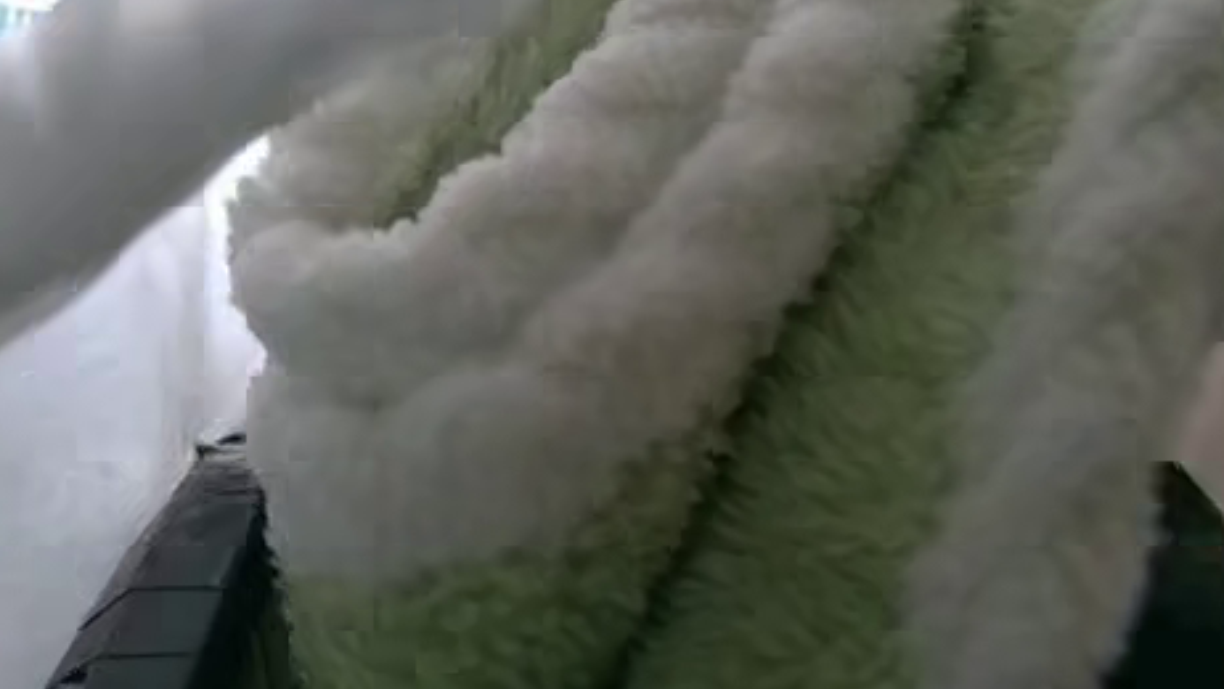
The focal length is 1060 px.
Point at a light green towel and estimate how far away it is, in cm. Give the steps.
Location: (703, 496)
Edges: (268, 353), (1209, 353)
Span in the image = 1209 − 268 = 941 px
True span ≈ 5.3 cm
Distance = focal length × true span / span in the image = 1060 × 5.3 / 941 = 6.0 cm
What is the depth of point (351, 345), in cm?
6.0
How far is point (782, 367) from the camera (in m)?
0.061
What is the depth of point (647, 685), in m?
0.061
